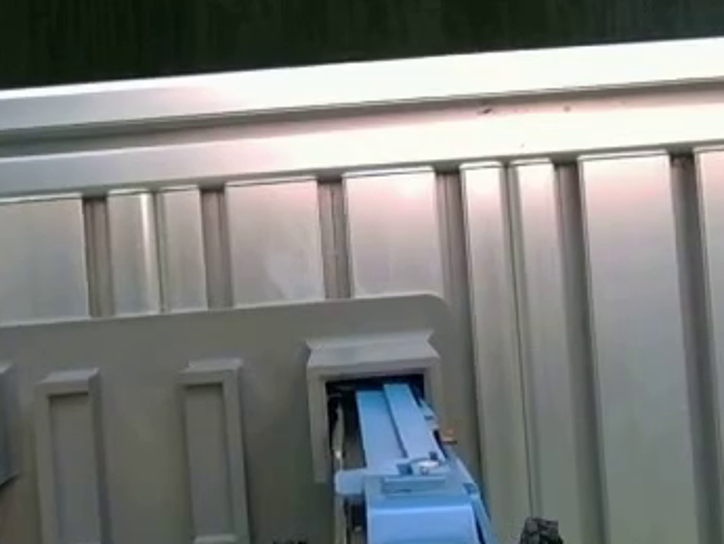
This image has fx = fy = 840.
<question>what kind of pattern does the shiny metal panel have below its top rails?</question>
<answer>vertical ridges and grooves</answer>
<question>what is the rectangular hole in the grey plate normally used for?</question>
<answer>letting a part pass through</answer>
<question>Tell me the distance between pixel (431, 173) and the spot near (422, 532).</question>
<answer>17.3 cm</answer>
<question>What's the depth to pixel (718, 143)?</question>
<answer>28.1 cm</answer>
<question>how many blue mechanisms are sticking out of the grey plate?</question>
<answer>there is one.</answer>
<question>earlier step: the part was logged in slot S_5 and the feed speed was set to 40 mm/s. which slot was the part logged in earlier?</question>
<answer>slot S_5</answer>
